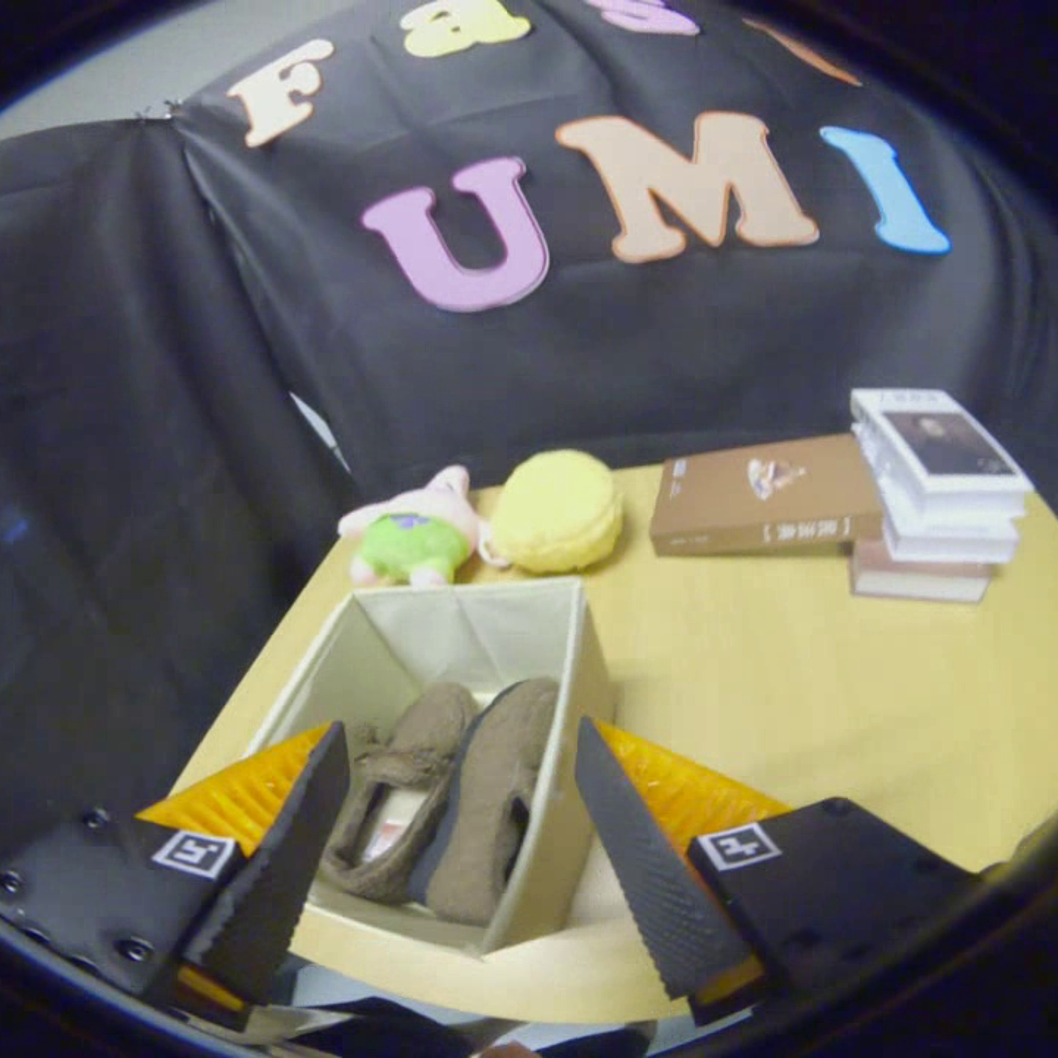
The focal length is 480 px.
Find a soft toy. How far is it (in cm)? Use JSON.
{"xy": [418, 531], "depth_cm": 61.0}
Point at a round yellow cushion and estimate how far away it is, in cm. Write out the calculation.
Pixel: (560, 504)
Edges: (495, 511), (622, 511)
Apparent size = 622 − 495 = 127 px
Physical size ≈ 14.9 cm
Distance = focal length × physical size / apparent size = 480 × 14.9 / 127 = 56.3 cm
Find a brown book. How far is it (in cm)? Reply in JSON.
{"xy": [763, 497], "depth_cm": 48.4}
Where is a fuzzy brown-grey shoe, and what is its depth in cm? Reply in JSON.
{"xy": [410, 766], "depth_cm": 33.9}
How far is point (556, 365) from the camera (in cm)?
82.0
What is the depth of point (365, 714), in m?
0.395
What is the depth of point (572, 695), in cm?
25.7
